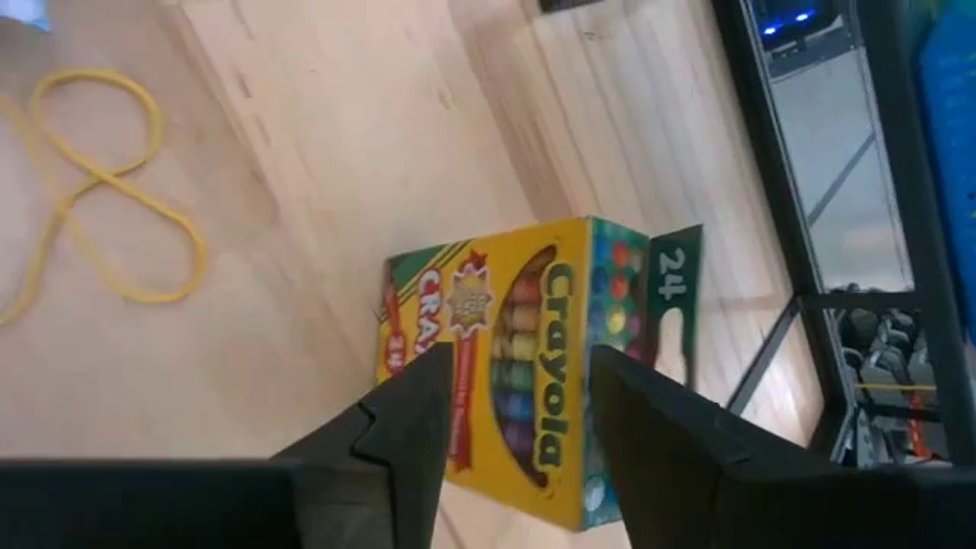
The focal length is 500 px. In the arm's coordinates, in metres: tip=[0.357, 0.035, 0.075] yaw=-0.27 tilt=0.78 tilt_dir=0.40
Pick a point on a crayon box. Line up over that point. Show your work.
Crayon box: at (526, 295)
Spot straight below the gripper: (361, 346)
Error right in the image ≈ 0.010 m
Error up in the image ≈ 0.016 m
Image right, in the arm's axes = (cos(yaw), sin(yaw)) = (cos(-0.27), sin(-0.27)) = (0.964, -0.267)
Image up, in the arm's axes = (-sin(yaw), cos(yaw)) = (0.267, 0.964)
Move = error right × image right + error up × image up = 0.010 × (0.964, -0.267) + 0.016 × (0.267, 0.964) = (0.014, 0.013) m
New position = tip + move = (0.357, 0.035) + (0.014, 0.013) = (0.371, 0.048) m
Distance to move = √(0.014² + 0.013²) = 0.019 m
Lined up before moving (within 0.02 m)? 0.019 < 0.02, so yes
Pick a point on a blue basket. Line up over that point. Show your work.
Blue basket: at (947, 60)
Spot straight below the gripper: (361, 346)
Error right in the image ≈ 0.141 m
Error up in the image ≈ 0.096 m
Image right, in the arm's axes = (cos(yaw), sin(yaw)) = (cos(-0.27), sin(-0.27)) = (0.964, -0.267)
Image up, in the arm's axes = (-sin(yaw), cos(yaw)) = (0.267, 0.964)
Move = error right × image right + error up × image up = 0.141 × (0.964, -0.267) + 0.096 × (0.267, 0.964) = (0.162, 0.055) m
New position = tip + move = (0.357, 0.035) + (0.162, 0.055) = (0.519, 0.090) m
Distance to move = √(0.162² + 0.055²) = 0.171 m
Lined up before moving (within 0.02 m)? 0.171 ≥ 0.02, so no
